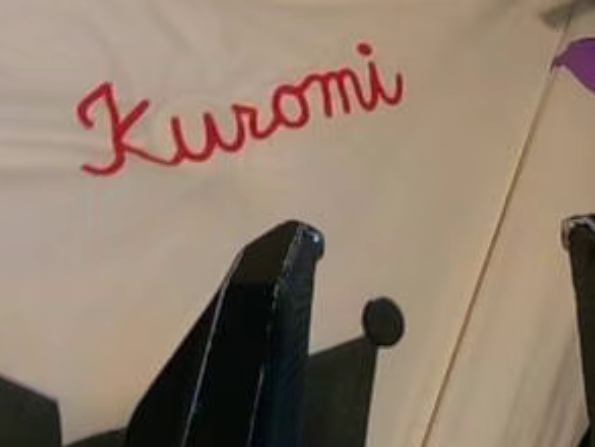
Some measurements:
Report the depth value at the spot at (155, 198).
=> 12.6 in
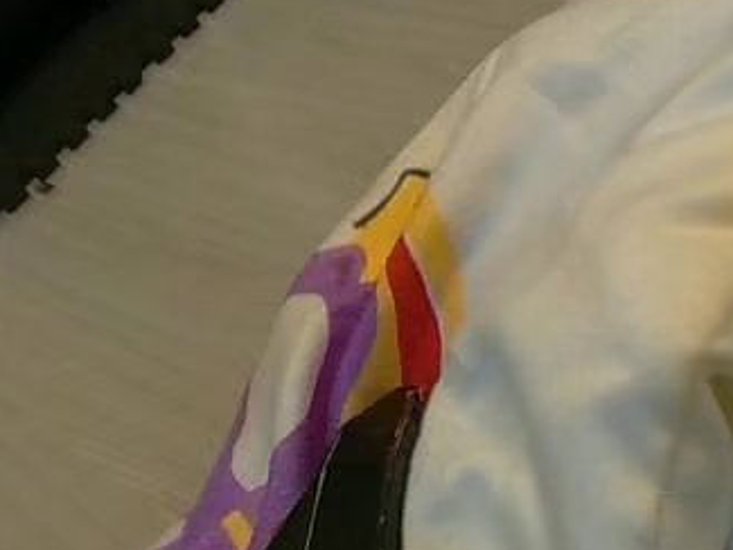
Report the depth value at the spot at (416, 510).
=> 3.1 in
